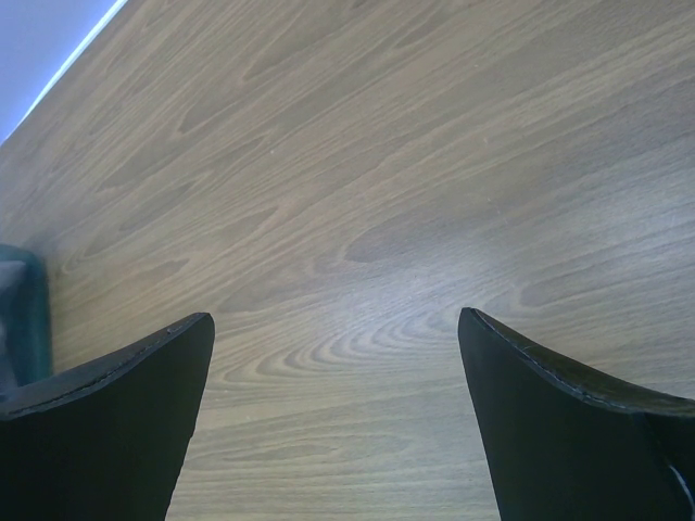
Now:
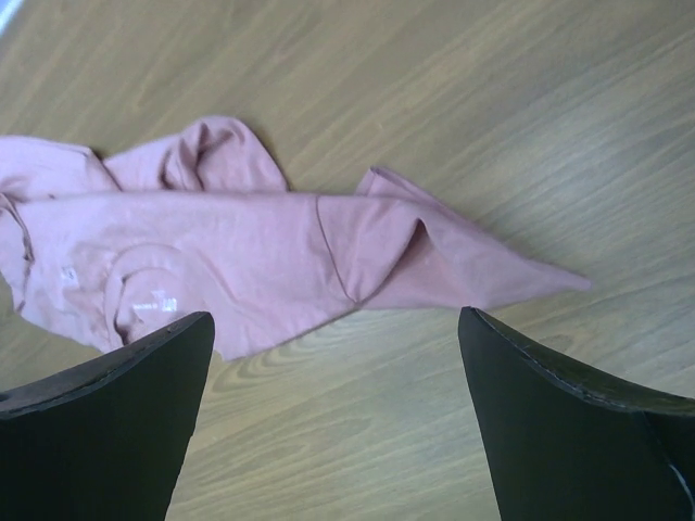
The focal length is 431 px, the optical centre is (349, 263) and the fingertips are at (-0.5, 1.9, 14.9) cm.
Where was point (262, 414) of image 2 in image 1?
[299, 406]
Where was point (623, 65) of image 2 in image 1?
out of view
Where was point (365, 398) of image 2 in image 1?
[409, 418]
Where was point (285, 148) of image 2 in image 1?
[379, 145]
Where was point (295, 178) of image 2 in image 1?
[384, 178]
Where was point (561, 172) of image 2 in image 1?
[685, 227]
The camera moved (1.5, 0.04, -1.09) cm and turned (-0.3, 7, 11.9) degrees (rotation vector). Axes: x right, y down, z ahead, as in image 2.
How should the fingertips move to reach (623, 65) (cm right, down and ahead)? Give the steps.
In image 1: out of view, so can't triangulate
Estimated depth ≈ 23.2 cm
Right of the camera ≈ 15.0 cm
Down from the camera ≈ -10.8 cm
From the fingertips = (right, down, depth) − fingertips = (15.0, -10.8, 23.2) − (-0.5, 1.9, 14.9) = (15.5, -12.7, 8.3) cm
Between the fingers? no
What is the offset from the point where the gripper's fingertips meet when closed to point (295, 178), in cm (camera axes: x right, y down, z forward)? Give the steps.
In image 1: (384, 178)
Lens distortion: small
Without the rotation = (384, 178) rotated by (0.3, -7, -11.9) degrees = (313, 176)
Disparity in x = 313 − 295 = 18 px
Pixels from centre = 313 − 349 = -36 px
Depth = (focal length × move right − pixels from centre × move ahead) / disparity = (431 × 1.5 − (-36) × (-1.09)) / 18 = (646.5 − 39.24) / 18 = 607.26 / 18 = 33.7 cm
Right of the camera = (x − centre x) × depth / focal length = (295 − 349) × 33.7 / 431 = -4.2 cm
Down from the camera = (y − centre y) × depth / focal length = (178 − 263) × 33.7 / 431 = -6.6 cm
From the fingertips = (right, down, depth) − fingertips = (-4.2, -6.6, 33.7) − (-0.5, 1.9, 14.9) = (-3.7, -8.5, 18.8) cm
Between the fingers? no
